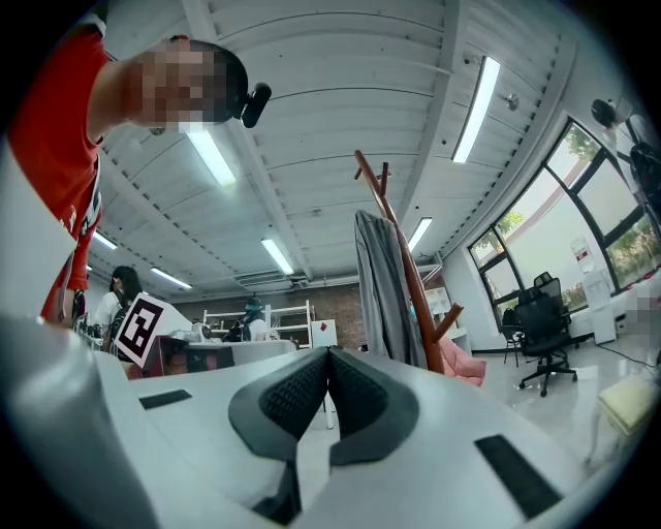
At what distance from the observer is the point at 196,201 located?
1755mm

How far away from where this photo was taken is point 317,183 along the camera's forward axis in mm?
1912

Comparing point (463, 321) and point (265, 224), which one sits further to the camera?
point (463, 321)

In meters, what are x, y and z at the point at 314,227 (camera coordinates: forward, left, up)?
(2.681, 0.281, 0.678)

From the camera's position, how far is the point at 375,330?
0.808 feet

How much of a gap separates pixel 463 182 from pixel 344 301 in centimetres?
372.1

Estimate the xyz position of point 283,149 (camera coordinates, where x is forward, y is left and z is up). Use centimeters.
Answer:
(144.2, 51.6, 129.0)

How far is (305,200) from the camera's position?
7.043 feet

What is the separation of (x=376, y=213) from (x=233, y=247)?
2.79 metres

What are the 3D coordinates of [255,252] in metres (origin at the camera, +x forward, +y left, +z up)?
(3.075, 1.566, 0.289)

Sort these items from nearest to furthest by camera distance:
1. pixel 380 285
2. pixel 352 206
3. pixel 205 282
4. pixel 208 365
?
pixel 208 365, pixel 380 285, pixel 352 206, pixel 205 282

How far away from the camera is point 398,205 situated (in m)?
2.40

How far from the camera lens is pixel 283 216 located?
2.23 metres

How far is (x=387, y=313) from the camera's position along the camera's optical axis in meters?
0.26

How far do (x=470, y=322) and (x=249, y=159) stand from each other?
5.35 metres

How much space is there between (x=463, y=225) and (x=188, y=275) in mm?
7117

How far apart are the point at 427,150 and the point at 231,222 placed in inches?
116.04

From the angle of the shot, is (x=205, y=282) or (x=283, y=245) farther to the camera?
(x=205, y=282)

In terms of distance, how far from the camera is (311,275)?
417.3 centimetres

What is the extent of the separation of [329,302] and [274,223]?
2582 millimetres

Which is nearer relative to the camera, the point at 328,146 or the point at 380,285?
the point at 380,285

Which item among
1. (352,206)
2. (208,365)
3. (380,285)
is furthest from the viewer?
(352,206)

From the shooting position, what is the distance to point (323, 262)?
3805 millimetres
